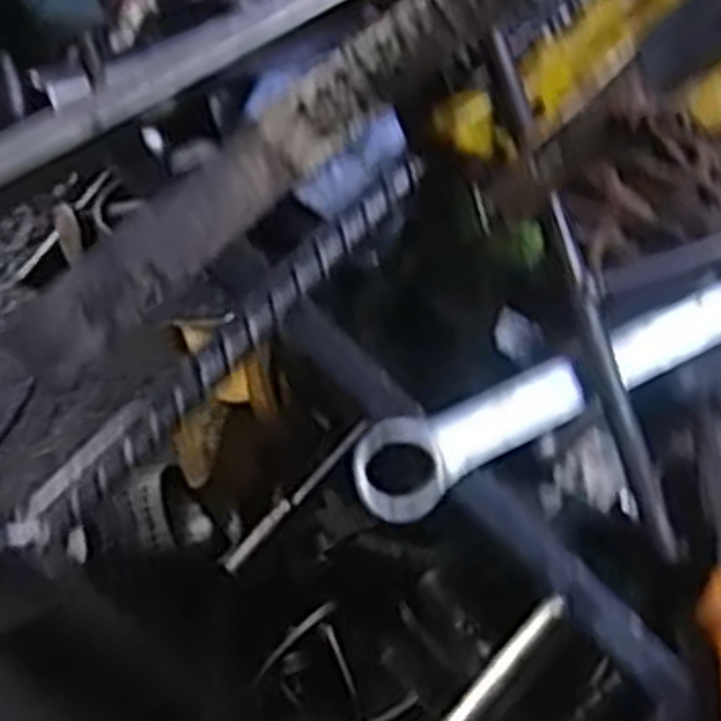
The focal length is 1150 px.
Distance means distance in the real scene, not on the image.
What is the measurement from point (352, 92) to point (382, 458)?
4.98 inches

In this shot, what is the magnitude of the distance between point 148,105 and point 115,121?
0.035 feet

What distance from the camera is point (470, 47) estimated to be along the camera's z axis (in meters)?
0.409

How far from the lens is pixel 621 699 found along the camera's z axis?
61.7cm

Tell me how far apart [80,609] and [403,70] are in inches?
30.47

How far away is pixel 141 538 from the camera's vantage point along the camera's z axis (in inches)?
40.89

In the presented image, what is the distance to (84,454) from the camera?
371 mm

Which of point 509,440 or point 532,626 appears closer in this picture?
point 509,440

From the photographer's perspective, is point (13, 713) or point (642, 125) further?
point (13, 713)

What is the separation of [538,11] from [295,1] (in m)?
0.106

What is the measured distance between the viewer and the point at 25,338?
37.2cm

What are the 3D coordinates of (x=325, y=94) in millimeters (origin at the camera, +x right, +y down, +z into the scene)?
(-11, -91, 395)

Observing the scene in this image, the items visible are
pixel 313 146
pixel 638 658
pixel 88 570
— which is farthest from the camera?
pixel 88 570

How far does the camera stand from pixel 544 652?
61.8cm

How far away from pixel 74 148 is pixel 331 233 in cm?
8.9

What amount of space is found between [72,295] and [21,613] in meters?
0.741

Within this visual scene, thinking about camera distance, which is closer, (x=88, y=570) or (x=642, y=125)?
(x=642, y=125)

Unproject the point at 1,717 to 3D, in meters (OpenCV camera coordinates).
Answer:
(-0.317, 0.318, 1.083)

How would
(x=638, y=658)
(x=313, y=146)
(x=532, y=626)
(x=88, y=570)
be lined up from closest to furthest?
(x=638, y=658), (x=313, y=146), (x=532, y=626), (x=88, y=570)

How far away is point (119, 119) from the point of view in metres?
0.346

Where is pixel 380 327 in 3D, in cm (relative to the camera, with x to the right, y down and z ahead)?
(0.8, -1.2, 41.4)

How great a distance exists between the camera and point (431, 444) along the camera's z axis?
36.8 centimetres

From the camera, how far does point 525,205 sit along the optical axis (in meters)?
0.364
